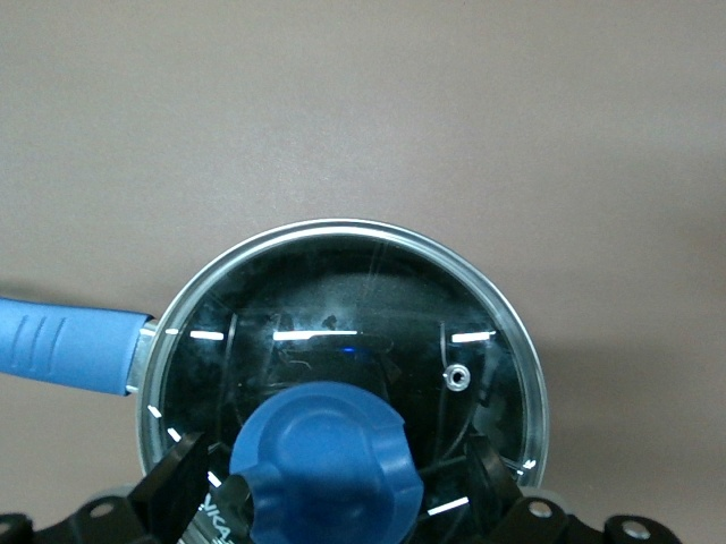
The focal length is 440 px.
Need depth of the blue knob located at x=329, y=455 from the camera. Answer in cm. Round it. Write numbers in words.
Thirteen centimetres.
Is pixel x=463, y=90 less than 45 centimetres out from the lens?
Yes.
Nearer to camera: pixel x=152, y=320, or pixel x=394, y=253?
Pixel x=394, y=253.
